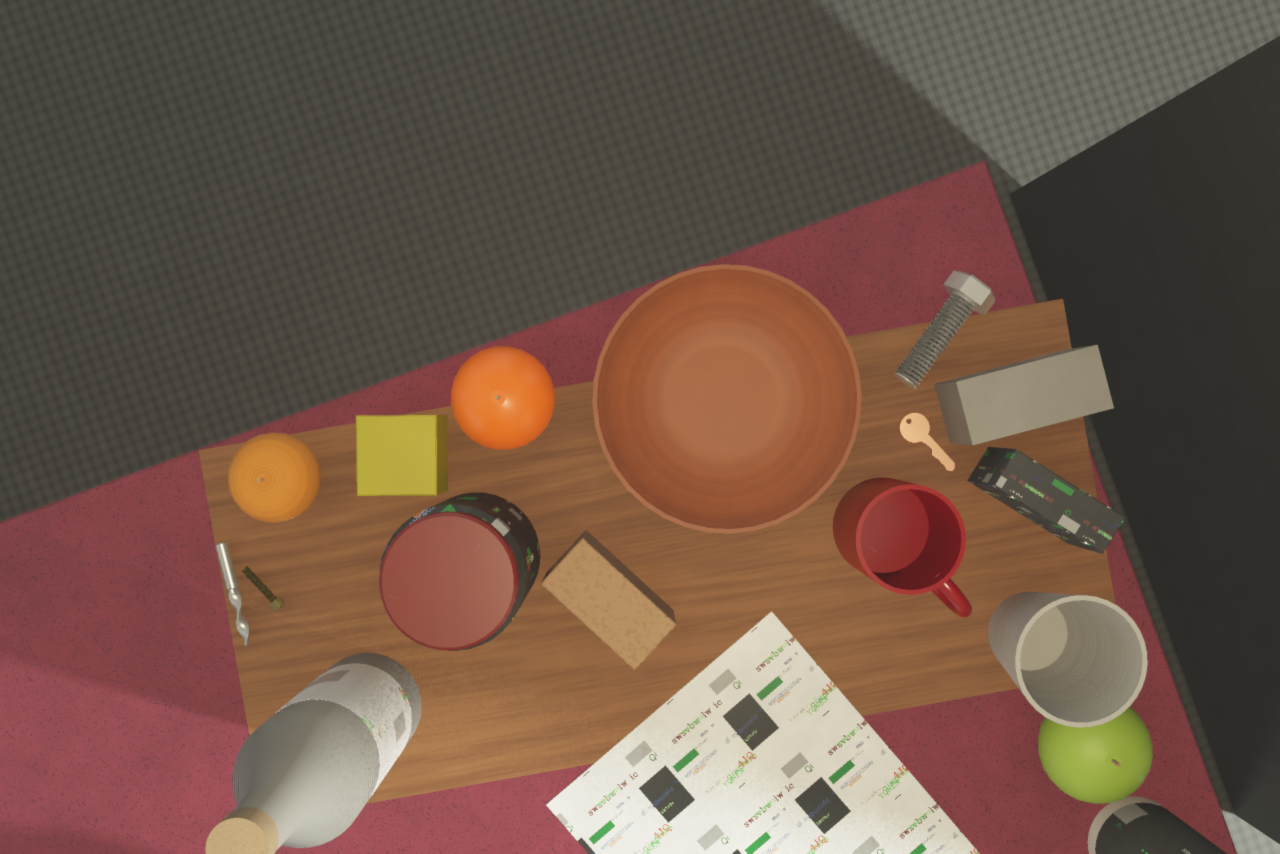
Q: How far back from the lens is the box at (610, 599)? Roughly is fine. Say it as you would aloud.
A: Eighty-five centimetres
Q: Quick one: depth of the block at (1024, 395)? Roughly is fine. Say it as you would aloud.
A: Eighty-five centimetres
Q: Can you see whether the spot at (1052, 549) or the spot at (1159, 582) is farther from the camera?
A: The spot at (1159, 582)
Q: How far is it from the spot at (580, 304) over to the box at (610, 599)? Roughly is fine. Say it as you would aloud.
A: Seventy-five centimetres
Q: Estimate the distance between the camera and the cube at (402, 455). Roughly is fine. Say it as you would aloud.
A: Eighty-six centimetres
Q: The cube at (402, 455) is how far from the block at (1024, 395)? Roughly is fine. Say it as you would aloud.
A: Forty-one centimetres
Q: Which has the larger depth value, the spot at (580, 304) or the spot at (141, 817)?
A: The spot at (580, 304)
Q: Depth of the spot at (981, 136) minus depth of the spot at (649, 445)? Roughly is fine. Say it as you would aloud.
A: Sixty-five centimetres
